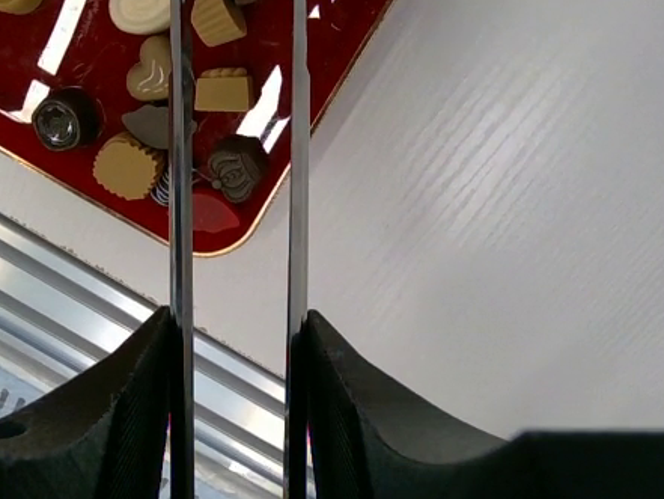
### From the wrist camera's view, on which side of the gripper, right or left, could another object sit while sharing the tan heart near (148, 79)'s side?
left

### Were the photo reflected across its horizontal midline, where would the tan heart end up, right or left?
left

